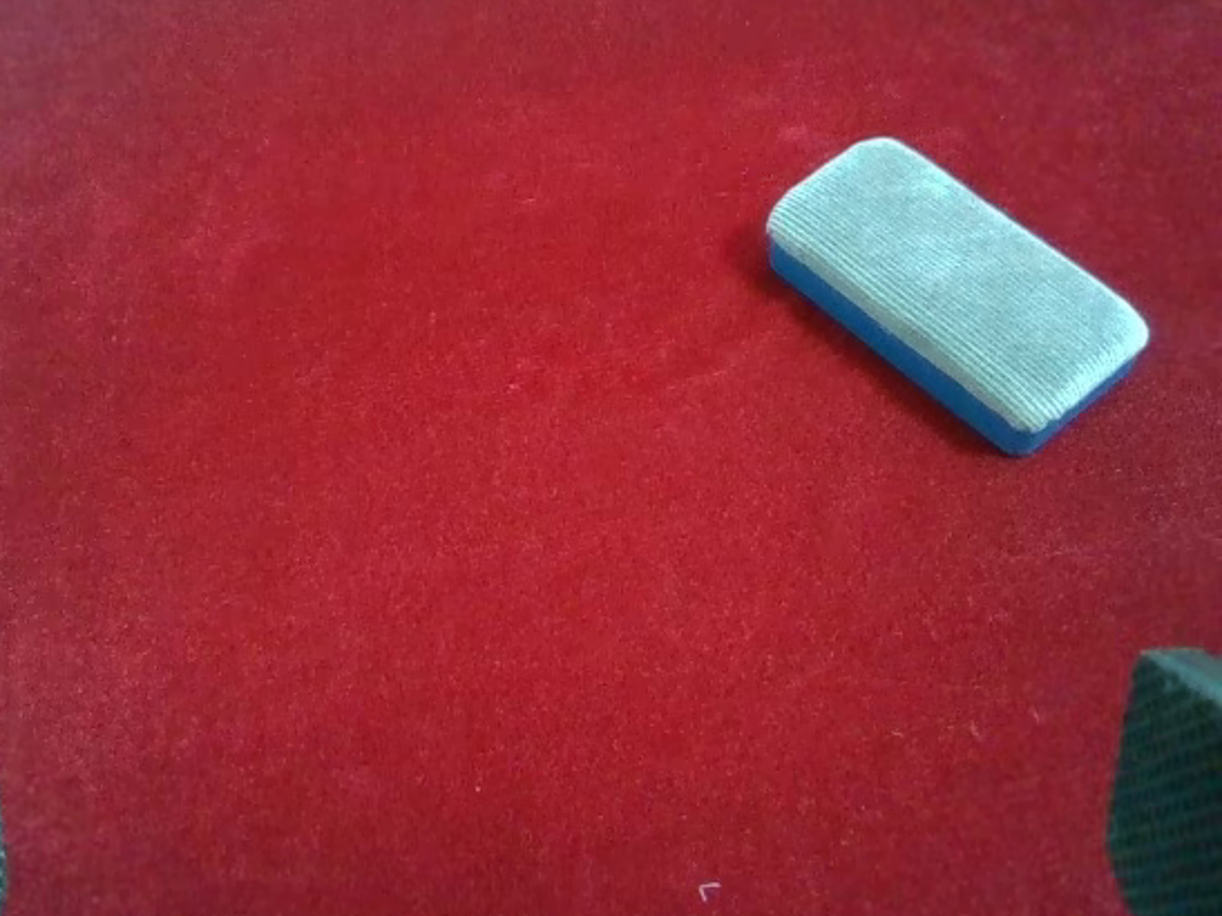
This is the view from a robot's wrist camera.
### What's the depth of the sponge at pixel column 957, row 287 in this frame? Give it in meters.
0.409 m

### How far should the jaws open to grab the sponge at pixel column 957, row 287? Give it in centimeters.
5.6 cm

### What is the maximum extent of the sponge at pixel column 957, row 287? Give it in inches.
4.4 in

